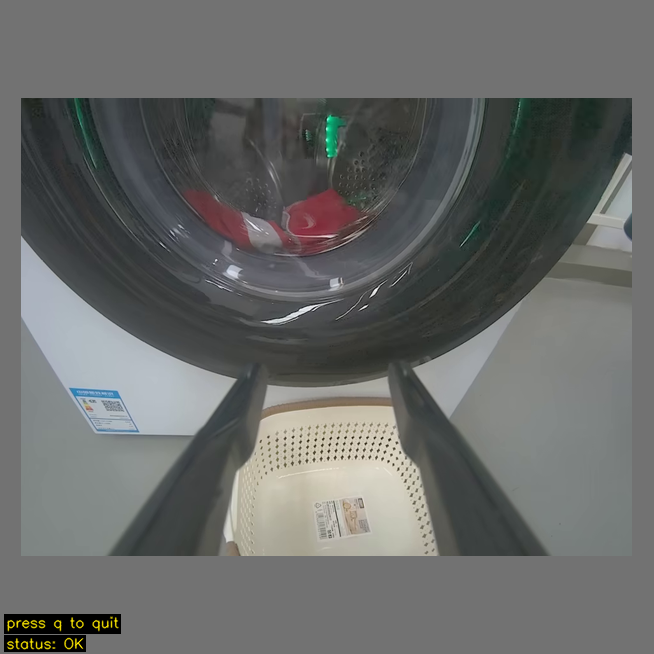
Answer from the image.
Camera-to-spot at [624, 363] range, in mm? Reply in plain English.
Seen from the camera, the spot at [624, 363] lies at a depth of 888 mm.
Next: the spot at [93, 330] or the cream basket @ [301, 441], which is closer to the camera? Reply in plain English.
Comparing how far the spot at [93, 330] and the cream basket @ [301, 441] are from the camera, the nearer is the spot at [93, 330].
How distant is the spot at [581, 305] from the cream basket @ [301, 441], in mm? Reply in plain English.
From the cream basket @ [301, 441] to the spot at [581, 305] it is 1238 mm.
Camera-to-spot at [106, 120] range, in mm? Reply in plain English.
The spot at [106, 120] is at a depth of 264 mm.
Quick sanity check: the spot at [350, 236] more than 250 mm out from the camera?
yes
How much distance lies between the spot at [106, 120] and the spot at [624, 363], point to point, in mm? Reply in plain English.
The straight-line distance between the spot at [106, 120] and the spot at [624, 363] is 1285 mm.
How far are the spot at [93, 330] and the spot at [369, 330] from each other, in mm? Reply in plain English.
A string stretched from the spot at [93, 330] to the spot at [369, 330] would measure 334 mm.
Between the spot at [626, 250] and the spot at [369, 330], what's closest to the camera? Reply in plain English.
From the camera's viewpoint, the closer of the spot at [626, 250] and the spot at [369, 330] is the spot at [369, 330].
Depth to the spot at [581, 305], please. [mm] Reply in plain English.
By my estimate, the spot at [581, 305] is 1152 mm from the camera.
